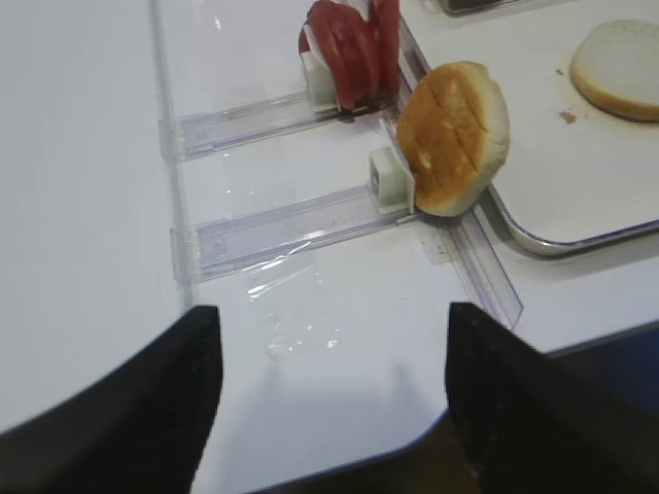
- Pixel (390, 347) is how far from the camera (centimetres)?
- 28.0 centimetres
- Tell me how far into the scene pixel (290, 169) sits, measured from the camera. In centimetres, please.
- 35.3 centimetres
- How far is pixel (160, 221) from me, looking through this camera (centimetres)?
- 33.9 centimetres
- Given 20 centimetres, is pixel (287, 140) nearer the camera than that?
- no
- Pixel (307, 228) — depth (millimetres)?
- 326 millimetres
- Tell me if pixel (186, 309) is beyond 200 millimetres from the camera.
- yes
